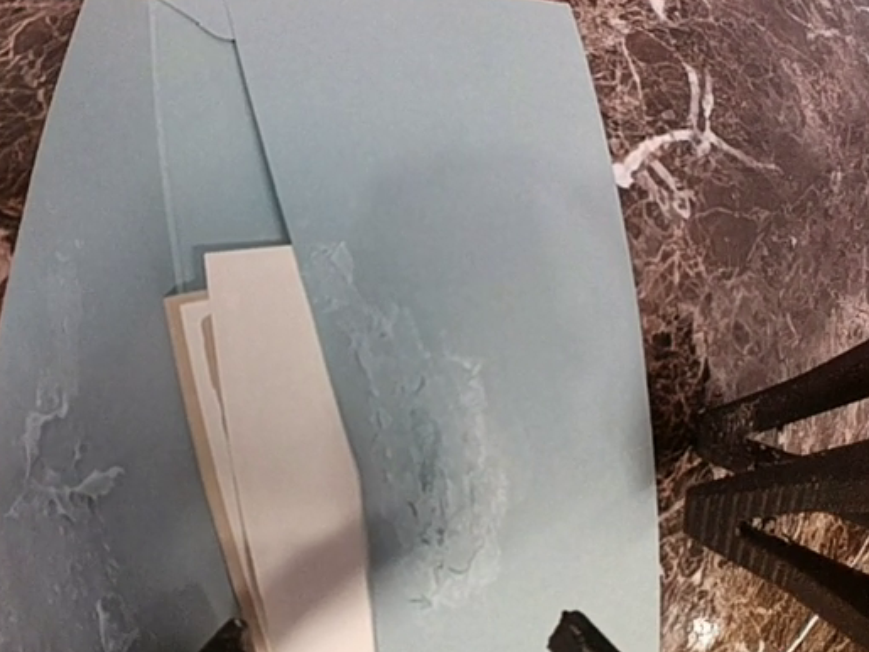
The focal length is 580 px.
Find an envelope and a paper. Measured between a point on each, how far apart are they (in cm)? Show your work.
Envelope: pixel (409, 134), depth ≈ 12.2 cm
Paper: pixel (296, 475), depth ≈ 11.3 cm
Gap across the image ≈ 7.6 cm
Depth gap = 12.2 − 11.3 = 0.9 cm
Distance = √(gap across the image² + depth gap²) = √(7.6² + 0.9²) = 7.7 cm
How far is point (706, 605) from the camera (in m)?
0.162
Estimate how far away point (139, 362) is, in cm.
10.4
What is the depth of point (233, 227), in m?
0.110
